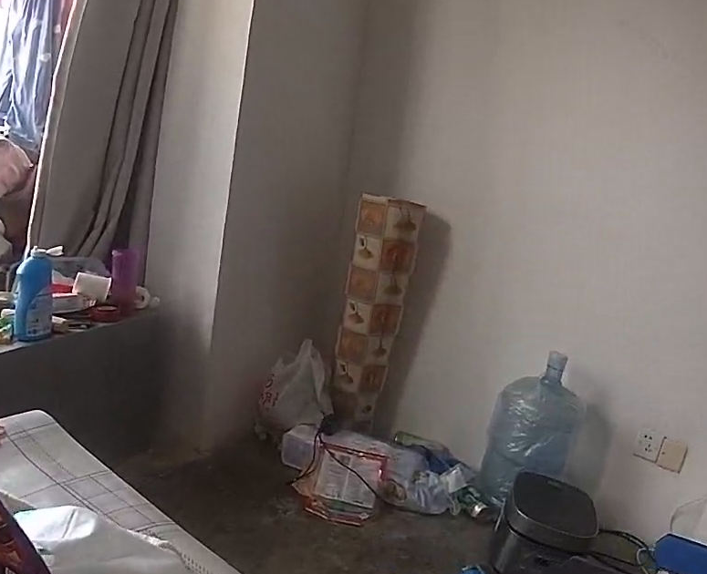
Input: Of the two, pixel (x=147, y=326) and pixel (x=382, y=322), which one is farther back?
Output: Pixel (x=382, y=322) sits farther back.
Input: What distance is pixel (x=17, y=133) from the camera at?
Output: Estimated at 1.51 metres.
Input: I'd like the distance from the camera to pixel (x=558, y=533).
Output: About 1.08 metres.
Input: From this vantage point, how far off is pixel (x=327, y=518)?
Output: 1.27 metres or so.
Input: Estimate the camera's range to pixel (x=386, y=41).
Output: I'd estimate 1.78 metres.
Input: is the camera less than 2.3 metres away from pixel (x=415, y=544)
Output: Yes
